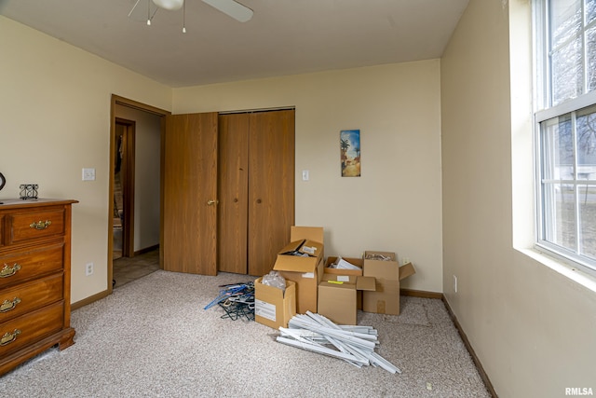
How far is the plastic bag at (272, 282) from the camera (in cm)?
217.4
